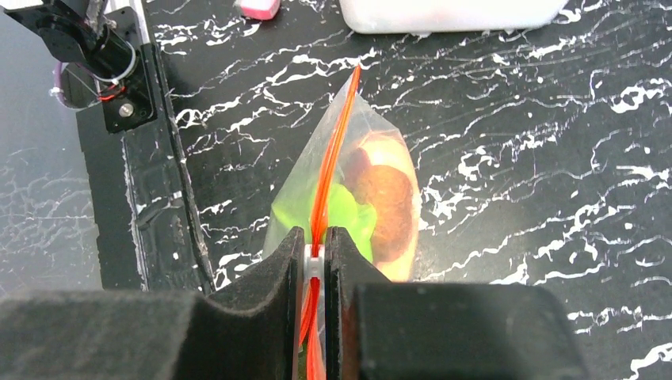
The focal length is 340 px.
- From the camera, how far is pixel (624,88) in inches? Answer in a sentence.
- Looking through the camera, pixel (624,88) is about 15 inches away.
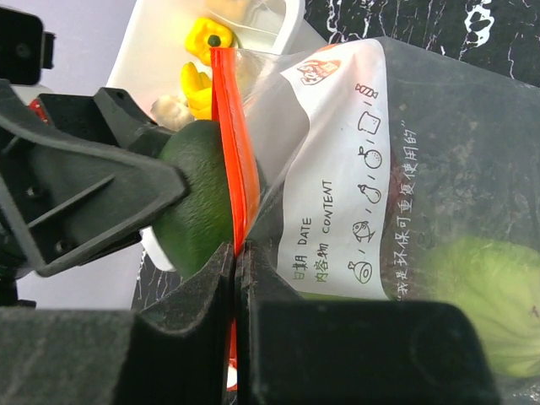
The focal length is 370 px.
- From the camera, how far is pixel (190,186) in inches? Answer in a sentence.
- Looking through the camera, pixel (190,186) is about 6 inches away.
